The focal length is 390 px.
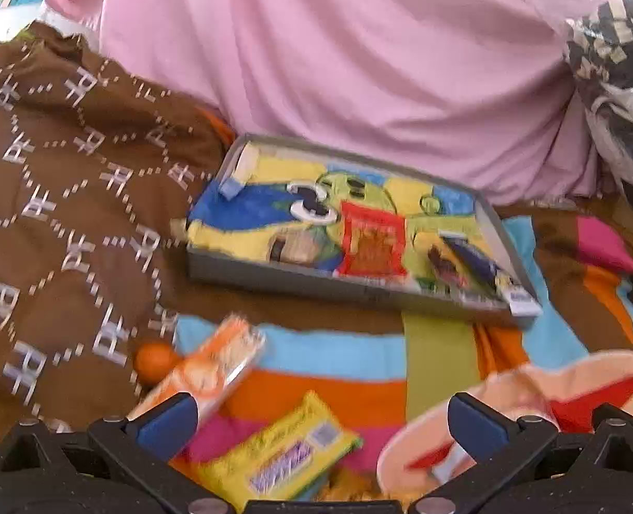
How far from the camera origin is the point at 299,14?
0.466 metres

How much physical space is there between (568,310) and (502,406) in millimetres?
165

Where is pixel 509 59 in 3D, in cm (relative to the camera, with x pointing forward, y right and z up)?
(51.7, 30.6, 33.1)

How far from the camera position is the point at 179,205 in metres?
0.342

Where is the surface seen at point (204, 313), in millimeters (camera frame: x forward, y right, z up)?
(316, -95, -47)

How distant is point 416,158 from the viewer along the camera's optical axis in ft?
1.815

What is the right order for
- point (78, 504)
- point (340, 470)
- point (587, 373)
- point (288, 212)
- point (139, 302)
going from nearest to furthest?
point (78, 504) < point (340, 470) < point (139, 302) < point (587, 373) < point (288, 212)

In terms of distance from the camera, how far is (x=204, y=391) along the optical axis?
8.90 inches

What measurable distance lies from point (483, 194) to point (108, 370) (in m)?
0.510

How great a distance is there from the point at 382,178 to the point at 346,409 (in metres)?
0.337

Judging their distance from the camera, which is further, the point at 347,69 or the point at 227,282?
the point at 347,69

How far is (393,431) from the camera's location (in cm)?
28.3

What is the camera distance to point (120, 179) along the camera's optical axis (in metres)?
0.305

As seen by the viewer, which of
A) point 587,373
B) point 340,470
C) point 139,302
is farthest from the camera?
point 587,373

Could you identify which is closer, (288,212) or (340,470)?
(340,470)

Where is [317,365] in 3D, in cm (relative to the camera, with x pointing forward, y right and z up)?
(29.5, 0.1, -8.5)

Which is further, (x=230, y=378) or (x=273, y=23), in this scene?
(x=273, y=23)

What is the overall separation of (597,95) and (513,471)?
571 millimetres

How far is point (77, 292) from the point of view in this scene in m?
0.230

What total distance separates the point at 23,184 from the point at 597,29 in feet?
2.151

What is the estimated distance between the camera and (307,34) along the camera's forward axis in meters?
0.477

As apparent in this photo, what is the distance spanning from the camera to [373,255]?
39.0 cm

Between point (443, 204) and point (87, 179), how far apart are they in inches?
17.26
